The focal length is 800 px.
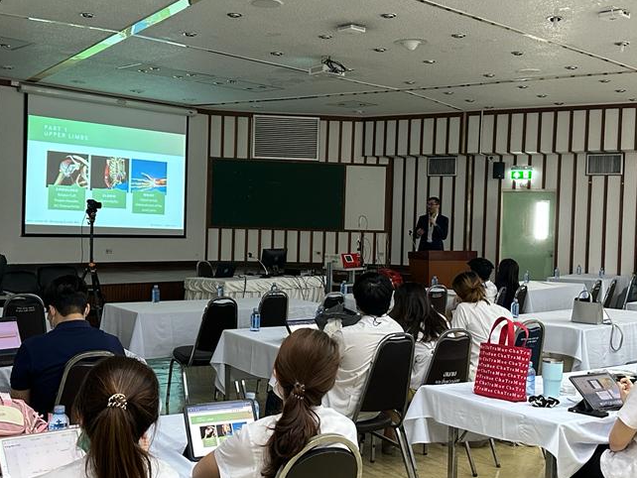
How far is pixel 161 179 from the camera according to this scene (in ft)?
46.7

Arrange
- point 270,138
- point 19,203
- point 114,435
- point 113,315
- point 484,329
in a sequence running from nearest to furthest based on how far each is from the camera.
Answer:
point 114,435, point 484,329, point 113,315, point 19,203, point 270,138

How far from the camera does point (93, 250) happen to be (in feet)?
43.7

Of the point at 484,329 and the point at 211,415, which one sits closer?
the point at 211,415

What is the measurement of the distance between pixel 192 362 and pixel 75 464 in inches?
184

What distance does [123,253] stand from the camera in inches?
545

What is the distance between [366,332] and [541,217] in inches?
421

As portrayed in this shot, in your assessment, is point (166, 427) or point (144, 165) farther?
point (144, 165)

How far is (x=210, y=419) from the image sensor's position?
9.93 feet

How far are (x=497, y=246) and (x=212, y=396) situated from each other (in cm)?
889

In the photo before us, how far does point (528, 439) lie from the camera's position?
144 inches

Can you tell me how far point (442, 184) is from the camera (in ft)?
51.4

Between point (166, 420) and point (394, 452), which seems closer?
point (166, 420)

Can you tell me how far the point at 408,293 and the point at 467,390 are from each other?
1.47 metres

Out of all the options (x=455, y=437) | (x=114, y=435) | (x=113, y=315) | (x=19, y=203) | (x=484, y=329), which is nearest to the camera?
(x=114, y=435)

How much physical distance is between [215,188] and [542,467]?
34.6ft

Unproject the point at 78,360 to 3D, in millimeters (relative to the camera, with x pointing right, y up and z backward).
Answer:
(-1111, -563, -3683)

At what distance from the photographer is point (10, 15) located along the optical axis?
26.1ft

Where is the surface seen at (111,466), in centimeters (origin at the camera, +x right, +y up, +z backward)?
(-52, -57, -200)

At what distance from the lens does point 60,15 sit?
798 centimetres

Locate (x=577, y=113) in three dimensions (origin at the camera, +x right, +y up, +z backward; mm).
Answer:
(4449, 2157, -14043)

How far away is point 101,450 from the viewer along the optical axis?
2.01 meters

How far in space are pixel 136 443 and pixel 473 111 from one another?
1356 cm
